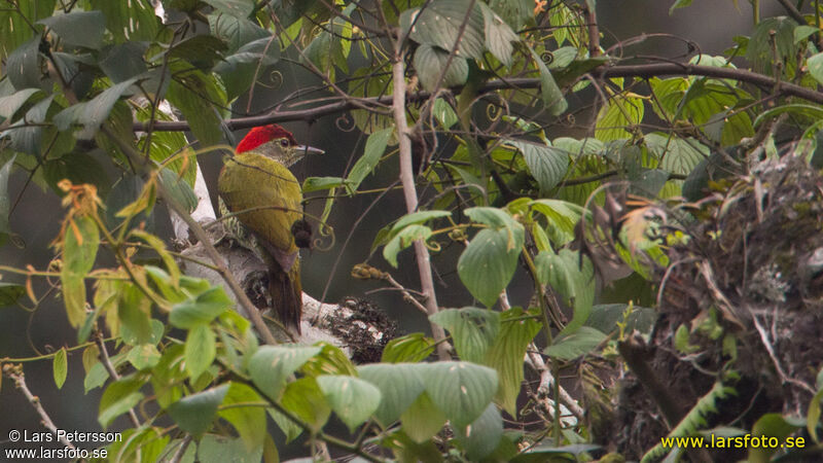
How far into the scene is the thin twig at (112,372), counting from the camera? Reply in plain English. Somewhere near 87.4 centimeters.
